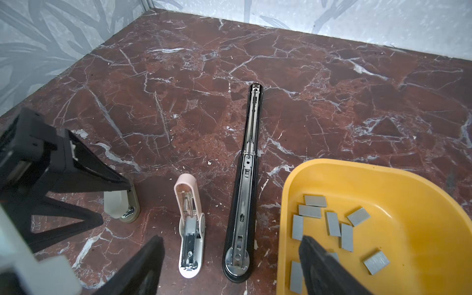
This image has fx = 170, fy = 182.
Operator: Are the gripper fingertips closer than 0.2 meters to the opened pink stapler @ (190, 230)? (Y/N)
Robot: Y
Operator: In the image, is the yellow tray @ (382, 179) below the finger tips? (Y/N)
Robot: N
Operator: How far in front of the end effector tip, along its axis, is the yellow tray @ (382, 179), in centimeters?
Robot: Approximately 8.7 centimeters
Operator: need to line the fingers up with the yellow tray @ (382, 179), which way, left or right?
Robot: Right
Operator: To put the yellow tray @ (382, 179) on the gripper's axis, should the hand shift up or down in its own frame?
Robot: Down
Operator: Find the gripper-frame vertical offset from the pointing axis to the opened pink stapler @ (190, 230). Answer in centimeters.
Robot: 8.9 centimeters down
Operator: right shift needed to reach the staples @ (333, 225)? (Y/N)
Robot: Y
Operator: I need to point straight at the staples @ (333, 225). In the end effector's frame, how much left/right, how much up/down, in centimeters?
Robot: 13.0 centimeters right, 8.4 centimeters down
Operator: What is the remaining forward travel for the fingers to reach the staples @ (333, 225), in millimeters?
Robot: Approximately 81 millimeters
